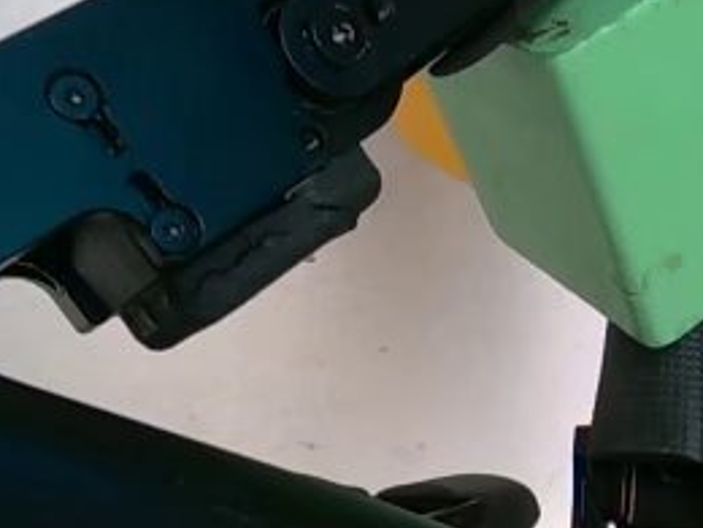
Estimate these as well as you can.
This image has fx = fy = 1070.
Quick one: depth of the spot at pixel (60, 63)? 8.1 cm.
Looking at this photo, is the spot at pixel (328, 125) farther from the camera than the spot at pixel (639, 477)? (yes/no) No.
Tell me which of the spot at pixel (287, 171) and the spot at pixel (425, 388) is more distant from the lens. The spot at pixel (425, 388).
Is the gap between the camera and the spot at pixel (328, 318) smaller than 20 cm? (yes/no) No.
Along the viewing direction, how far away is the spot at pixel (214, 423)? 27.4 cm.
